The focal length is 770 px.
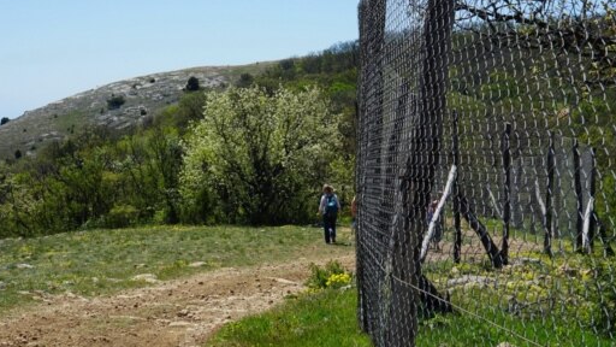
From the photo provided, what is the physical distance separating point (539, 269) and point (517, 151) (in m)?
0.48

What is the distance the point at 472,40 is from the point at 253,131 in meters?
32.8

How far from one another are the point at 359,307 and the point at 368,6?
3.46 meters

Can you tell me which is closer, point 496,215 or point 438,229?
point 496,215

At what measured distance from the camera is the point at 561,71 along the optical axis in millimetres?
2658

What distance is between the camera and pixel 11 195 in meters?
52.1

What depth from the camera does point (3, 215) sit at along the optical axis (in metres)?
51.4

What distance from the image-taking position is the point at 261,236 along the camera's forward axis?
24.7m

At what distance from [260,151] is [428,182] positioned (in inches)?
1269

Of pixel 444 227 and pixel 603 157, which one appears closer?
pixel 603 157

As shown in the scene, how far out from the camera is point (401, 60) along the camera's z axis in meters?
5.09

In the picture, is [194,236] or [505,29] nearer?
[505,29]

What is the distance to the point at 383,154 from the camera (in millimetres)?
5571

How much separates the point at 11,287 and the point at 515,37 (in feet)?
42.6

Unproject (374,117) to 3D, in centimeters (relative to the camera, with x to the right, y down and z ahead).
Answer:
(56, -47, 645)

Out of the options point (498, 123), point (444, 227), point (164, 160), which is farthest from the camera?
point (164, 160)

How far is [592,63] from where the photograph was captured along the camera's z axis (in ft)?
8.37

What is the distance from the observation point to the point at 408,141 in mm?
4583

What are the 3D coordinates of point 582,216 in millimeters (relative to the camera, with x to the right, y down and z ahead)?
(950, 148, 2625)

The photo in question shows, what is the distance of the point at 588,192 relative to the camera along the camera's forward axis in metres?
2.57

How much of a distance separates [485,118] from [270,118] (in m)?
33.1

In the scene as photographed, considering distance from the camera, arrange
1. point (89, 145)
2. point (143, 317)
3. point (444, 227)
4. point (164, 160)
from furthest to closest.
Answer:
point (89, 145) > point (164, 160) > point (143, 317) > point (444, 227)

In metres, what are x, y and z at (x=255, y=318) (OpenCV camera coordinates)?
(-0.72, 2.01, 10.73)
